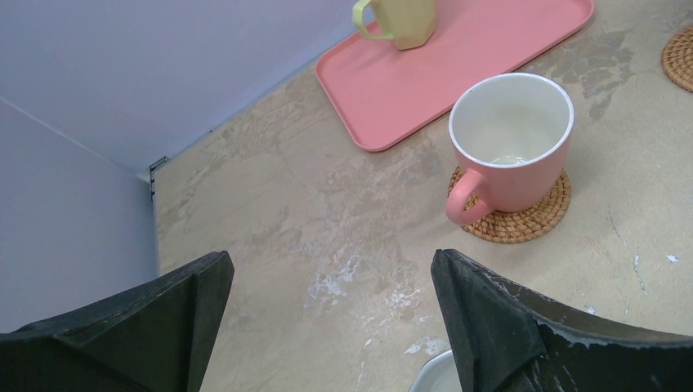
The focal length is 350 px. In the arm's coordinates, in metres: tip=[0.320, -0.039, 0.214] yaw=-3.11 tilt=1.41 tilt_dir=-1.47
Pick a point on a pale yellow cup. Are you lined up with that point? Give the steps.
Pale yellow cup: at (400, 26)
Spot straight below the gripper: (434, 340)
Offset right in the image ≈ 0.018 m (measured parallel to the ground, though from here the point appears left of the landing spot)
Offset up in the image ≈ 0.357 m
Image right, in the arm's axes = (cos(yaw), sin(yaw)) = (cos(-3.11), sin(-3.11)) = (-1.000, -0.032)
Image up, in the arm's axes = (-sin(yaw), cos(yaw)) = (0.032, -1.000)
Move = offset right × image right + offset up × image up = 0.018 × (-1.000, -0.032) + 0.357 × (0.032, -1.000) = (-0.007, -0.358) m
Target = tip + move = (0.320, -0.039) + (-0.007, -0.358) = (0.313, -0.397) m
Length of the move = √((-0.007)² + (-0.358)²) = 0.358 m
Lined up (within 0.02 m)? 0.358 ≥ 0.02, so no
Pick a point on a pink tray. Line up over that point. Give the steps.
Pink tray: at (391, 87)
Spot straight below the gripper: (434, 340)
Offset right in the image ≈ -0.013 m
Offset up in the image ≈ 0.309 m
Image right, in the arm's axes = (cos(yaw), sin(yaw)) = (cos(-3.11), sin(-3.11)) = (-1.000, -0.032)
Image up, in the arm's axes = (-sin(yaw), cos(yaw)) = (0.032, -1.000)
Move = offset right × image right + offset up × image up = -0.013 × (-1.000, -0.032) + 0.309 × (0.032, -1.000) = (0.023, -0.309) m
Target = tip + move = (0.320, -0.039) + (0.023, -0.309) = (0.343, -0.348) m
Length of the move = √(0.023² + (-0.309)²) = 0.310 m
Lined up before moving (within 0.02 m)? 0.310 ≥ 0.02, so no
